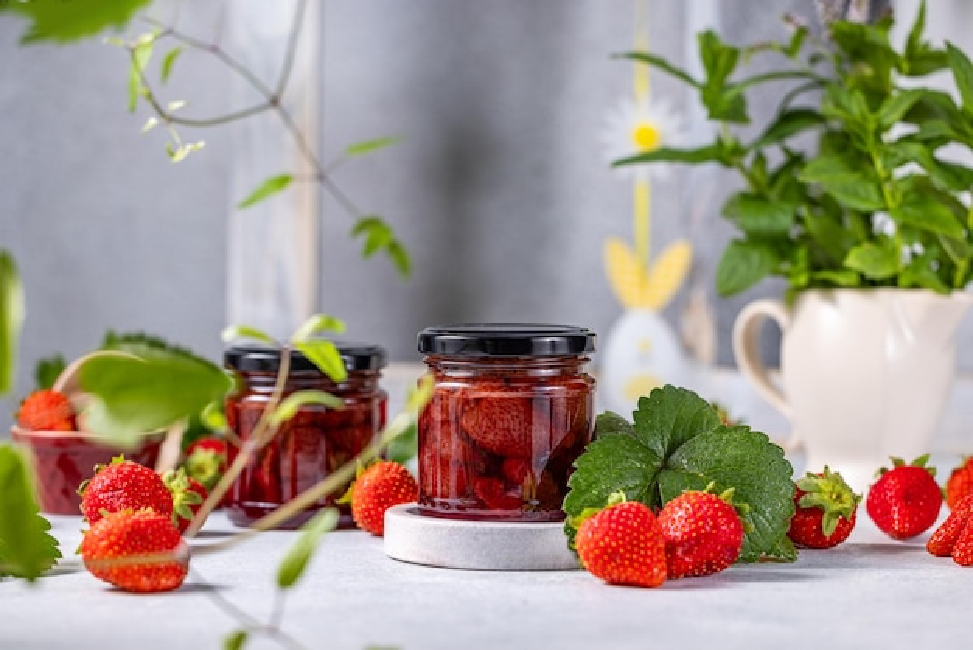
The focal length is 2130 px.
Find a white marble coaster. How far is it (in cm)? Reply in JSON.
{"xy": [476, 543], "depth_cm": 79.4}
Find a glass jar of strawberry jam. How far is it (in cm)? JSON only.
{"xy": [502, 419], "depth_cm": 79.2}
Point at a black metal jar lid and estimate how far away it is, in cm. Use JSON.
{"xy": [505, 339], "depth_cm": 79.1}
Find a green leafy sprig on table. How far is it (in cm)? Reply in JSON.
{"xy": [687, 464], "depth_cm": 80.2}
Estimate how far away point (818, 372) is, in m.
1.07
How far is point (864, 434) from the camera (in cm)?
106.2
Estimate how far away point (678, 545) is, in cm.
76.6
